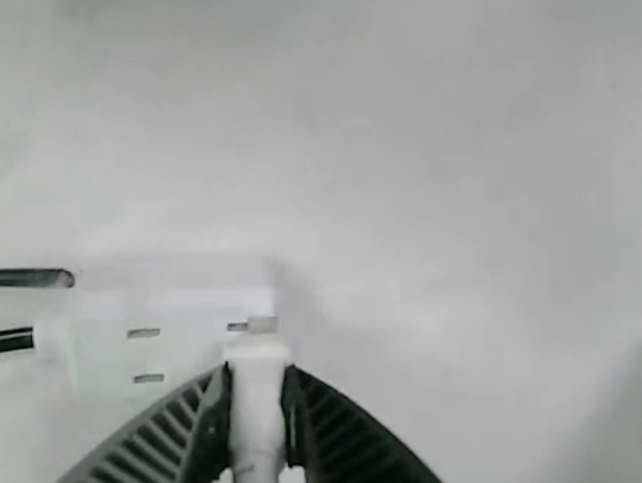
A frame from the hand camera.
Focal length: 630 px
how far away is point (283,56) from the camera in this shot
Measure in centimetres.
14.7 cm
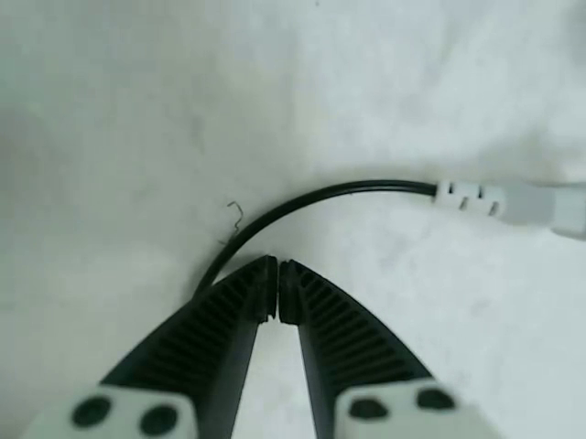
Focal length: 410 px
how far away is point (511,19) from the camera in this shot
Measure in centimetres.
13.0 cm
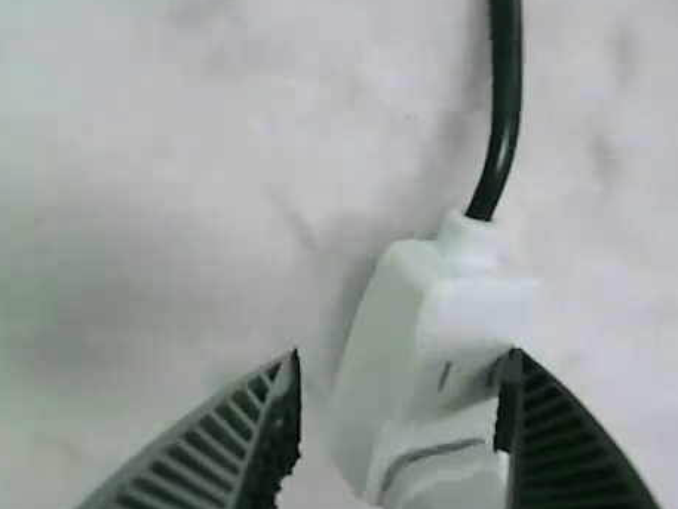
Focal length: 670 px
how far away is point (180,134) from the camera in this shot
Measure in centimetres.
12.6 cm
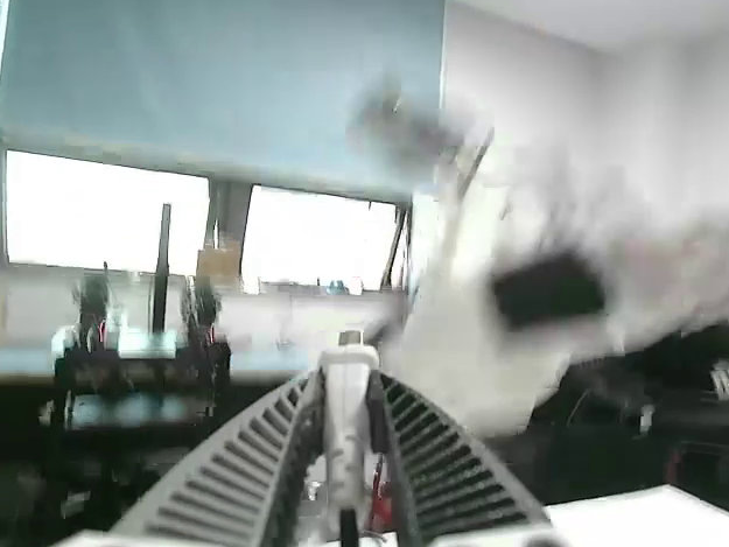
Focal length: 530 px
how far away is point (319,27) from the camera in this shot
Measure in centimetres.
207.1 cm
